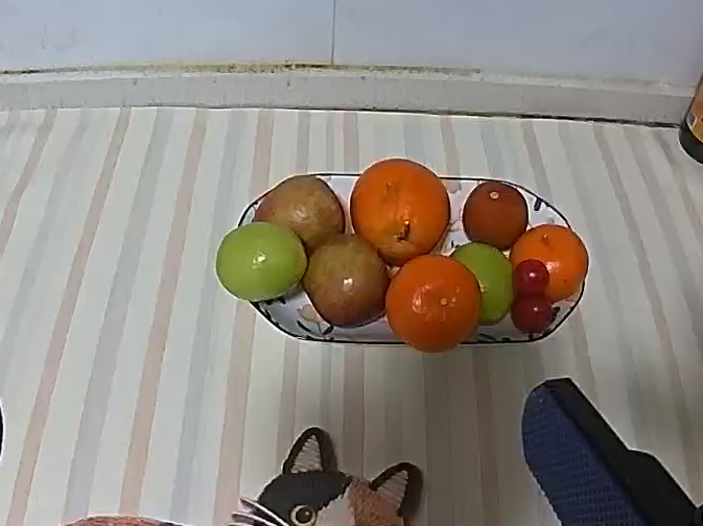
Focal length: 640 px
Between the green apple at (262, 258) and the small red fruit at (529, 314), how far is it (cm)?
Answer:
19.6 cm
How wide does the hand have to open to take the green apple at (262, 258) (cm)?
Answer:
6.2 cm
